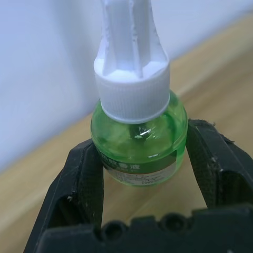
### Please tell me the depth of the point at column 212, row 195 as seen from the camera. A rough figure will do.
70 mm

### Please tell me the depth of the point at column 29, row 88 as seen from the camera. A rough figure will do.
173 mm

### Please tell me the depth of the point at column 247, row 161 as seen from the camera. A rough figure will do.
66 mm

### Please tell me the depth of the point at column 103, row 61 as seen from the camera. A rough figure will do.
64 mm

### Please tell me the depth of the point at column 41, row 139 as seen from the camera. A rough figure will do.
202 mm

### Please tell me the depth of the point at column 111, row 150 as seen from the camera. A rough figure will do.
80 mm

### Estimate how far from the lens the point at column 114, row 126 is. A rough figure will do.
77 mm

